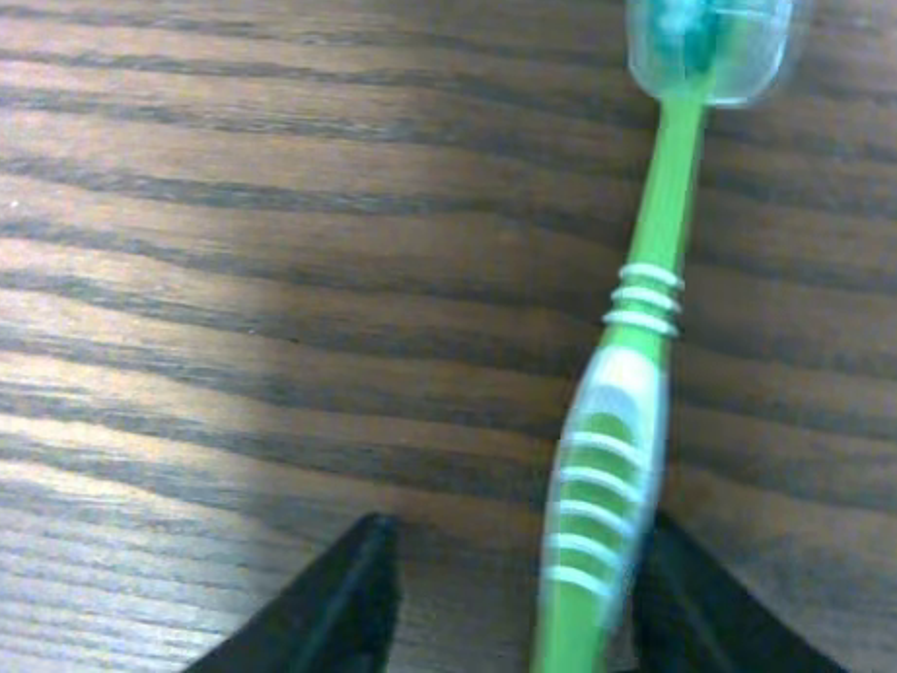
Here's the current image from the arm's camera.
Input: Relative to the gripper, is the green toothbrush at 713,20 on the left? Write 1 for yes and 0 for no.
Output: 0
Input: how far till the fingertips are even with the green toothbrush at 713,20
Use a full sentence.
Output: Projected onto the approach axis, the distance from the fingertips to the green toothbrush at 713,20 comes to 35 mm.
